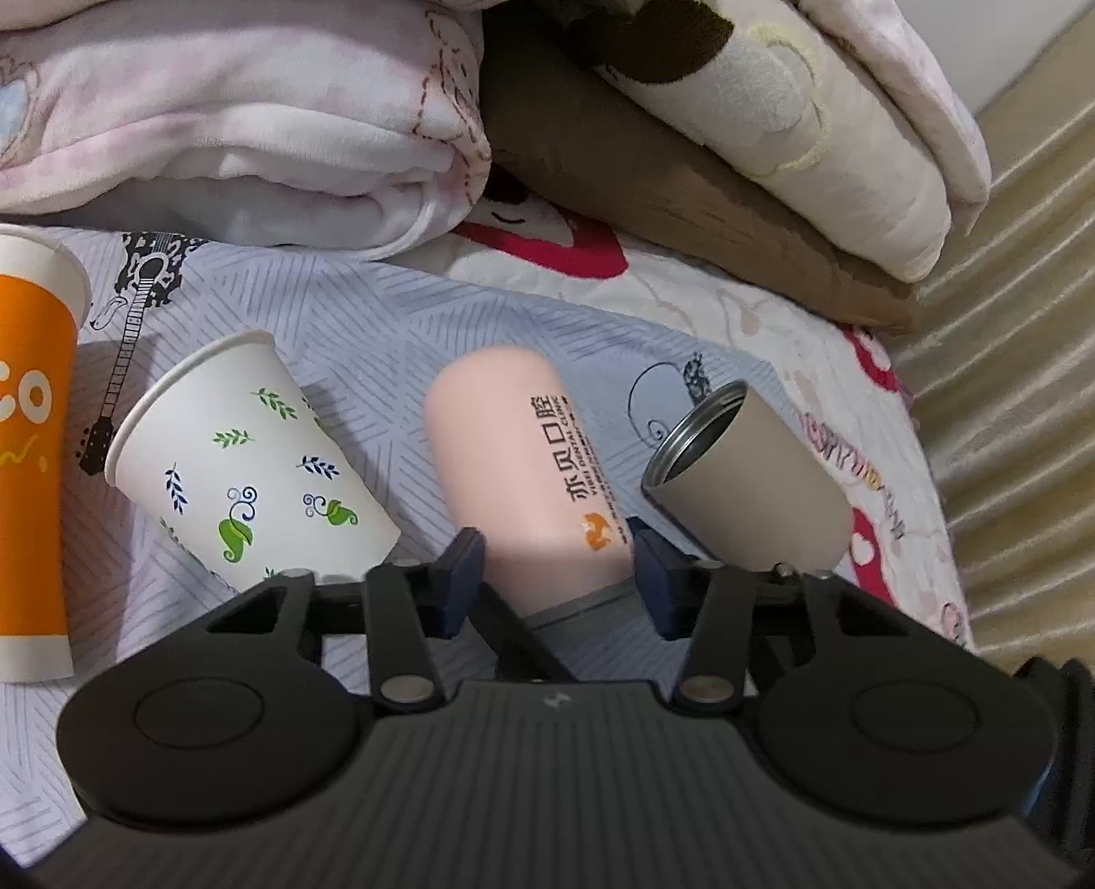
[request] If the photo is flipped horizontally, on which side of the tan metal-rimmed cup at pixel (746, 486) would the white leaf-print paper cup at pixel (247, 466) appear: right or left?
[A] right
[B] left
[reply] [A]
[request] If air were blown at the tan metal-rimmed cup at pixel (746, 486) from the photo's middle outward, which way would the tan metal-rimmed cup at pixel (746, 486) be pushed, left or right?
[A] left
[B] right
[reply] [B]
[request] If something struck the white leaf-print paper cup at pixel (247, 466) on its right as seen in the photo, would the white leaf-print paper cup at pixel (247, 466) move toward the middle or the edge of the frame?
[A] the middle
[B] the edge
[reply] [B]
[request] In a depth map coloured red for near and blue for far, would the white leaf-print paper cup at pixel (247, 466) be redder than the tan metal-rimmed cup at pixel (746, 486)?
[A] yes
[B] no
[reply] [A]
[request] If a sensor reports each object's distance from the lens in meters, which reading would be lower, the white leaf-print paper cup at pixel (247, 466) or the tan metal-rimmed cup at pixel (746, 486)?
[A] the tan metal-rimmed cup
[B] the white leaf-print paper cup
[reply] [B]
